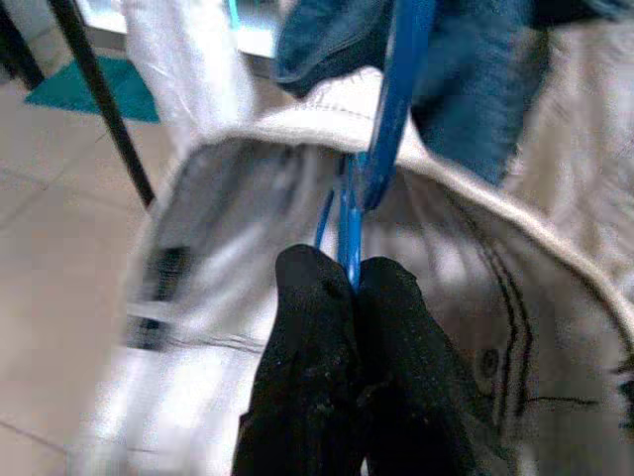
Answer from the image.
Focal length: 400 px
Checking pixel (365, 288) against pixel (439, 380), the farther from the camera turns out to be pixel (365, 288).
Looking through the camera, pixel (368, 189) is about 0.08m away.
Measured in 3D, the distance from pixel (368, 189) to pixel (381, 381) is 0.04m.
